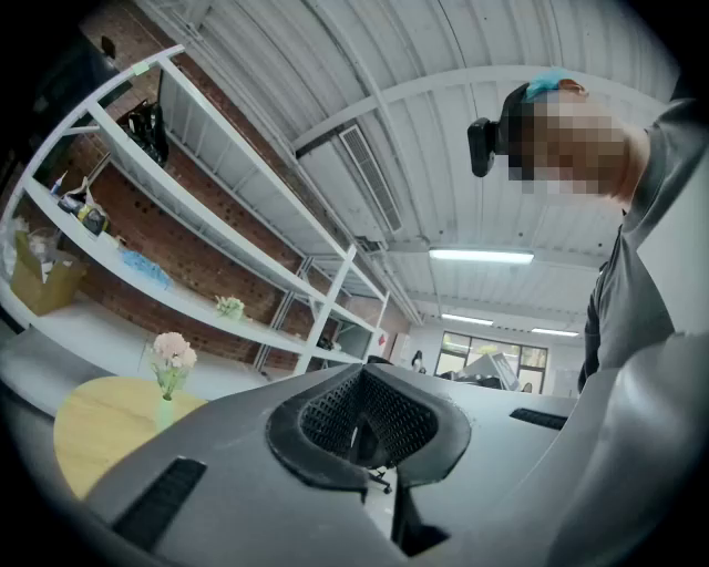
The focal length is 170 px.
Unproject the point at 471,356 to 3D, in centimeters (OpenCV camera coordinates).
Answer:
(359.8, 229.5, 442.7)

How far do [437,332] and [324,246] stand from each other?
507.2cm

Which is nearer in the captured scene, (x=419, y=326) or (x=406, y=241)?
(x=406, y=241)

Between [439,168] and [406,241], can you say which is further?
[406,241]

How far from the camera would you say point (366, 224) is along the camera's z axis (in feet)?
6.824

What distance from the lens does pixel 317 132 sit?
1.256 meters

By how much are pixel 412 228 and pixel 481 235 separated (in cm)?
94.8

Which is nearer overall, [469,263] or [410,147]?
[410,147]

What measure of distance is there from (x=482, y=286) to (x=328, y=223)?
3030mm

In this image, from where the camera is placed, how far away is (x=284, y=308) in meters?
1.666

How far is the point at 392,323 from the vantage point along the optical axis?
4315mm

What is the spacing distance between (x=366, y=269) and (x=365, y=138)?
2084 millimetres

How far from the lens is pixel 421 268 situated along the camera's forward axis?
3.102m

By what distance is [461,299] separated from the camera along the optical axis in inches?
138.07

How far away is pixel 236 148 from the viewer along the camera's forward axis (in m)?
0.713

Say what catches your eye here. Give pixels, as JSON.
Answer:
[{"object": "flowers", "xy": [173, 352]}]

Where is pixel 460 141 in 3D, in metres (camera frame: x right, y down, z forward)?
(0.915, -1.263, 1.072)

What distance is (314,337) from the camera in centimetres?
130.3
